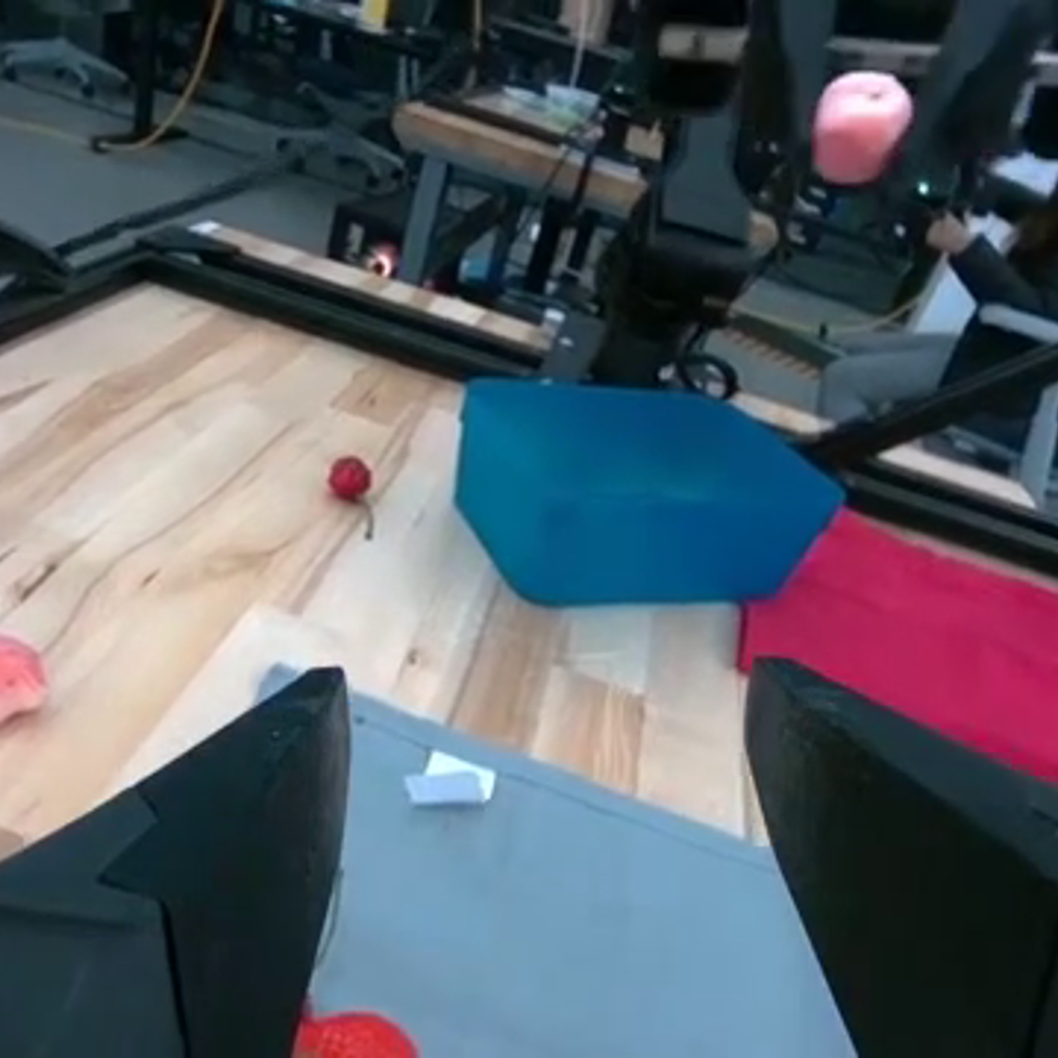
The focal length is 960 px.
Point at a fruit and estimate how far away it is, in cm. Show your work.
Location: (859, 130)
Edge pixels: (812, 129), (906, 129)
Apparent size = 906 - 812 = 94 px
Real size ~ 2.8 cm
Distance from the camera = focal length * real size / apparent size = 960 * 2.8 / 94 = 28.6 cm
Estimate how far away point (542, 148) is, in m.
1.877
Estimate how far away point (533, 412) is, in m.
0.539
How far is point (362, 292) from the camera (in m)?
0.761
